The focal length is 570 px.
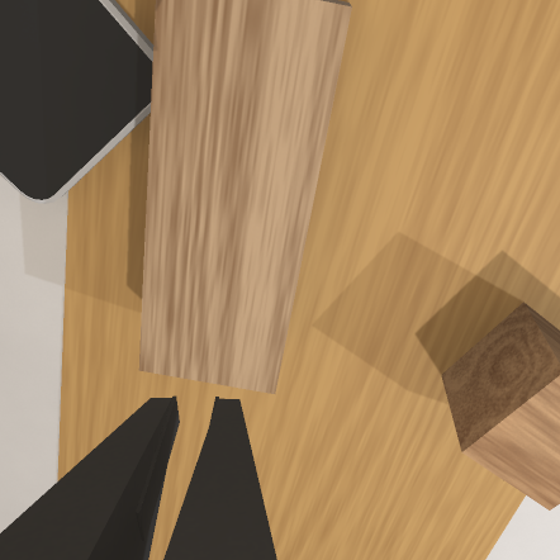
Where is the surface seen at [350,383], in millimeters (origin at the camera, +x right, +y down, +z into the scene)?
(31, 45, 247)

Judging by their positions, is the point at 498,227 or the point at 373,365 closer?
the point at 498,227

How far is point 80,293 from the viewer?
0.779 ft

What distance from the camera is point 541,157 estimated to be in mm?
196

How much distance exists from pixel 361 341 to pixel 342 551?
13.4 cm

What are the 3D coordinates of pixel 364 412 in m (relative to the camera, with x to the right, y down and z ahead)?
(0.038, 0.060, 0.253)

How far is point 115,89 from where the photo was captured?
0.191 m

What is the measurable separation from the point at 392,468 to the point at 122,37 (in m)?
0.212

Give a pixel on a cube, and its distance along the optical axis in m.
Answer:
(540, 409), 0.188 m

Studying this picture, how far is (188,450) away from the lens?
273mm

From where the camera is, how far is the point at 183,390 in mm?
256

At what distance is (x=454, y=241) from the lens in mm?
213

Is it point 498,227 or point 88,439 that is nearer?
point 498,227

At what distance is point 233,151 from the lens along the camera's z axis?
169 millimetres

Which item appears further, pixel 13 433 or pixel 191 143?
pixel 13 433

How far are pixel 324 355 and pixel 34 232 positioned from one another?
12.6cm

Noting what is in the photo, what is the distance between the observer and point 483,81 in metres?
0.187

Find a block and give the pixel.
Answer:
(232, 170)

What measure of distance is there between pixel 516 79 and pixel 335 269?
9.1 centimetres
